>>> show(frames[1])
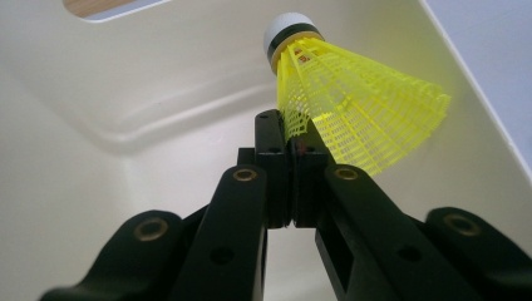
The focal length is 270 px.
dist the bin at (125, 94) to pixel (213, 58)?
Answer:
about 75 millimetres
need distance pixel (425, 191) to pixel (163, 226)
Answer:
about 224 millimetres
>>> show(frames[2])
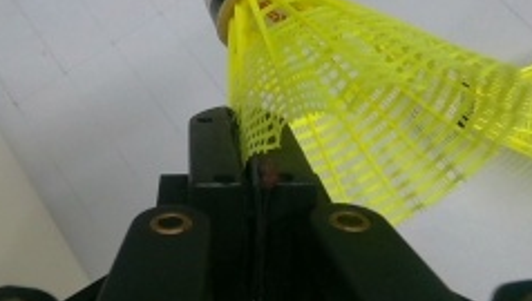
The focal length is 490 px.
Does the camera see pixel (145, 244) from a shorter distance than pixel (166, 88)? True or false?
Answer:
true
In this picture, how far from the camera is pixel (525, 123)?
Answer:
about 220 millimetres
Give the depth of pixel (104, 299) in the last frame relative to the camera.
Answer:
about 60 millimetres
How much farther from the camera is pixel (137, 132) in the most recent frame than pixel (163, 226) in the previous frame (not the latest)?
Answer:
178 millimetres
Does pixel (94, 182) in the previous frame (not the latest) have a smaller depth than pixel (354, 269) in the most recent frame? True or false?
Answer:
false
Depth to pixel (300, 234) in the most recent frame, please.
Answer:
about 85 millimetres
